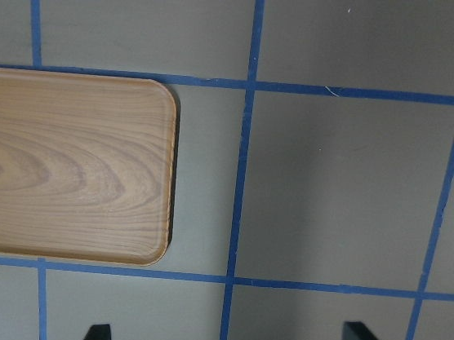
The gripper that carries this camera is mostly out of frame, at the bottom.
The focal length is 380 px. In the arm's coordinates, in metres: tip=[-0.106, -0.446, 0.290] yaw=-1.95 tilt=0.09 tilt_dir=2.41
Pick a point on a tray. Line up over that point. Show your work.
Tray: at (51, 163)
Where the gripper would land: (214, 195)
Gap right in the image ~ -0.195 m
Gap up in the image ~ 0.043 m
Image right, in the arm's axes = (cos(yaw), sin(yaw)) = (cos(-1.95), sin(-1.95)) = (-0.370, -0.929)
Image up, in the arm's axes = (-sin(yaw), cos(yaw)) = (0.929, -0.370)
Move = gap right * image right + gap up * image up = -0.195 * (-0.370, -0.929) + 0.043 * (0.929, -0.370) = (0.112, 0.165) m
Goal = tip + move = (-0.106, -0.446) + (0.112, 0.165) = (0.006, -0.281) m
Distance to move = sqrt(0.112**2 + 0.165**2) = 0.199 m
Lined up before moving (within 0.02 m)? 0.199 >= 0.02, so no
